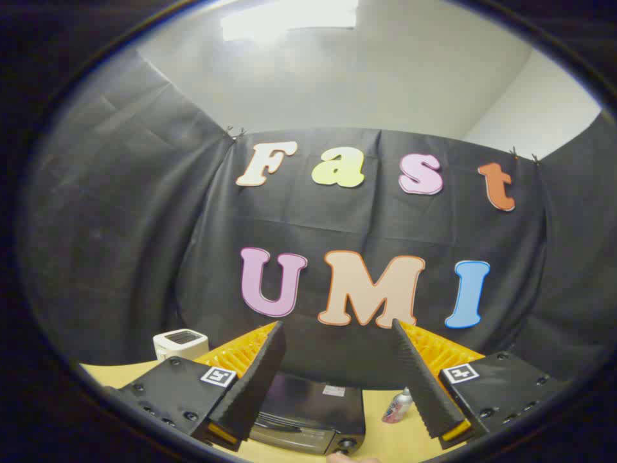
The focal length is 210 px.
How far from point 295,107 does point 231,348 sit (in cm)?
248.8

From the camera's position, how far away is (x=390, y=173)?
79.3 centimetres

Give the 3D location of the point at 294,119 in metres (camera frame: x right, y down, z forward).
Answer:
(-0.226, -1.507, 2.148)

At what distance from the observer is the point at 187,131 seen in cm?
84.2

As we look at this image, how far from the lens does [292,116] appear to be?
210.8 centimetres

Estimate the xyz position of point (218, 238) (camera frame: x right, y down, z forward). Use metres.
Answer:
(-0.423, 0.032, 0.919)

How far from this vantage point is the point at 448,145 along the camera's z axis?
76.7 centimetres

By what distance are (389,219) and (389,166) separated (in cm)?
28.3

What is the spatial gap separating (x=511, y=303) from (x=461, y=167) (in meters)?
0.717

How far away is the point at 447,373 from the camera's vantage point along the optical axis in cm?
5.2

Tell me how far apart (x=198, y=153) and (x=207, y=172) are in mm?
132

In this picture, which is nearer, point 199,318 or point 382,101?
point 199,318

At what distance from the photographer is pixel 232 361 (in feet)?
0.280

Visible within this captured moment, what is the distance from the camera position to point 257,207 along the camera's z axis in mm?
915

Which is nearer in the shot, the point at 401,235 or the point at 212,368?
the point at 212,368

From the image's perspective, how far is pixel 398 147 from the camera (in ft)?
2.734

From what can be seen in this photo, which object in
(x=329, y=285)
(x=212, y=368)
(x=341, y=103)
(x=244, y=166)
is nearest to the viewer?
(x=212, y=368)
